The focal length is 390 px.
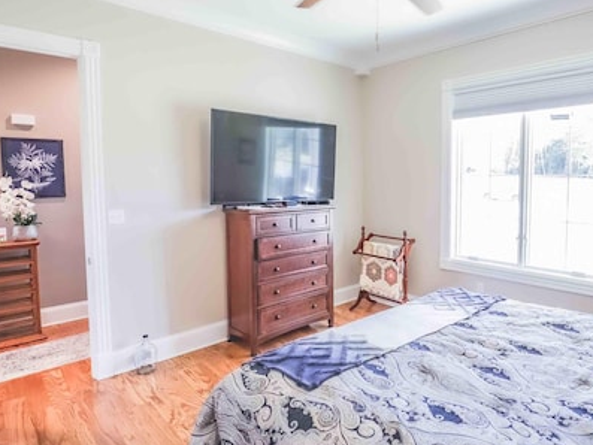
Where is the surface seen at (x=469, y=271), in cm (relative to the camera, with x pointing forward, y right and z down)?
(355, 165, 45)

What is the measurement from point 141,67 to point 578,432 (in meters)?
3.27

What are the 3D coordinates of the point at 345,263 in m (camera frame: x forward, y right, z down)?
(4.52, 0.59, 0.46)

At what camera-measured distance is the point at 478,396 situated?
52.4 inches

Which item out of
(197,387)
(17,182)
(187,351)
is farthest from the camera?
(17,182)

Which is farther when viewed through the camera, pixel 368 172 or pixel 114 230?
pixel 368 172

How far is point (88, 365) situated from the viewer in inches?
131

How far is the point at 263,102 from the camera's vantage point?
3660mm

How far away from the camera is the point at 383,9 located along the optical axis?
116 inches

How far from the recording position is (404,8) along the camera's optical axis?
2.91 metres

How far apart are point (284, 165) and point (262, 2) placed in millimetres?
1320

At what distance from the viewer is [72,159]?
171 inches

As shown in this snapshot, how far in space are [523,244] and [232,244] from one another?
99.3 inches

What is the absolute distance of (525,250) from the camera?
3.21 meters

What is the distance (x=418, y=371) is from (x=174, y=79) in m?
2.76

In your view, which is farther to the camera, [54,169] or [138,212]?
[54,169]

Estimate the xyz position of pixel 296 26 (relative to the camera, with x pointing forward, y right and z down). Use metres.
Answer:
(3.42, 0.02, -1.75)

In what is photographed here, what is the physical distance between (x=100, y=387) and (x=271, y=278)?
4.37 feet

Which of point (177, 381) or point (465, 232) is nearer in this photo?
point (177, 381)

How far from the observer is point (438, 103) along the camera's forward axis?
3617 mm

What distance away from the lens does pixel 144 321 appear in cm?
324

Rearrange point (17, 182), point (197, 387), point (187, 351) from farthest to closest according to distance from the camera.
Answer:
point (17, 182)
point (187, 351)
point (197, 387)

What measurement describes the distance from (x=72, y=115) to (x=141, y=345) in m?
2.56
